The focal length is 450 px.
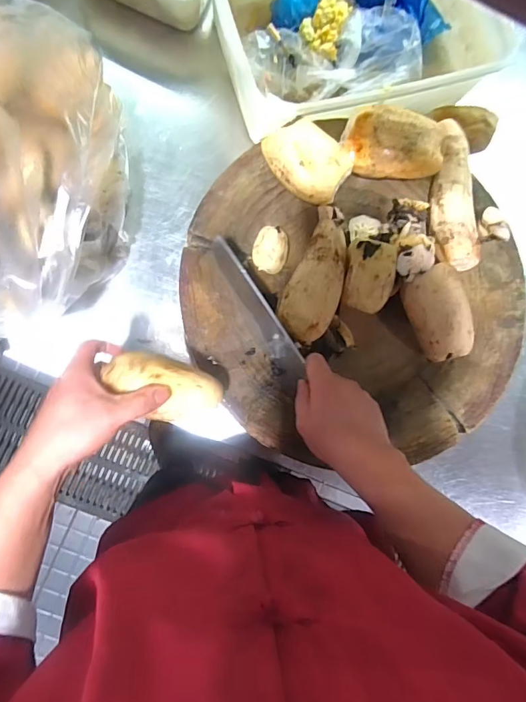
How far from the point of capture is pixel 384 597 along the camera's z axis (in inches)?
11.68

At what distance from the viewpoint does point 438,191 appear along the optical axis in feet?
1.909

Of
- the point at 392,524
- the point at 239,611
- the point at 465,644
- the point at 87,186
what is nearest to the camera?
the point at 465,644

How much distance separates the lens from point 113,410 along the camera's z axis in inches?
15.39

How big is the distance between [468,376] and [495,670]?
421 millimetres

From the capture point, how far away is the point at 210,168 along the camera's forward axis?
2.156 feet

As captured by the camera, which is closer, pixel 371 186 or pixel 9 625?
pixel 9 625

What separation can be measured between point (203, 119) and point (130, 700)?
26.38 inches

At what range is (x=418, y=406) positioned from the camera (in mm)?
594

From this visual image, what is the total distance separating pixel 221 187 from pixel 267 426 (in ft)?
1.008

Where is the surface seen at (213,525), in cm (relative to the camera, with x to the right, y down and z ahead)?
(-4.3, 14.9, 38.2)

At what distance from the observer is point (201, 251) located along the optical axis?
0.559 metres

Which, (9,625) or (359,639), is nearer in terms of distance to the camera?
(359,639)

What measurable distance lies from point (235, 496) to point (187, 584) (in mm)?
129

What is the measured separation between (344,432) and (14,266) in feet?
1.187

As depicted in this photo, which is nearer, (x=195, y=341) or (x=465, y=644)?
(x=465, y=644)

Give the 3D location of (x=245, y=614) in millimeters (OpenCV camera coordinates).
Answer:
(-11, 165, 281)

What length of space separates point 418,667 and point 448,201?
51.3 cm

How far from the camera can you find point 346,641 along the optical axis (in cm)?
25.8

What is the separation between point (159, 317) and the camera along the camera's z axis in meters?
0.630

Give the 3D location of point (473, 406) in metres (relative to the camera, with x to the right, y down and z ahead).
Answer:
(0.280, 0.073, 0.601)

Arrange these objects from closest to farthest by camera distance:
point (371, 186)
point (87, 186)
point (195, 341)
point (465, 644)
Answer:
point (465, 644) < point (87, 186) < point (195, 341) < point (371, 186)

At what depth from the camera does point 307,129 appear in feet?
1.772
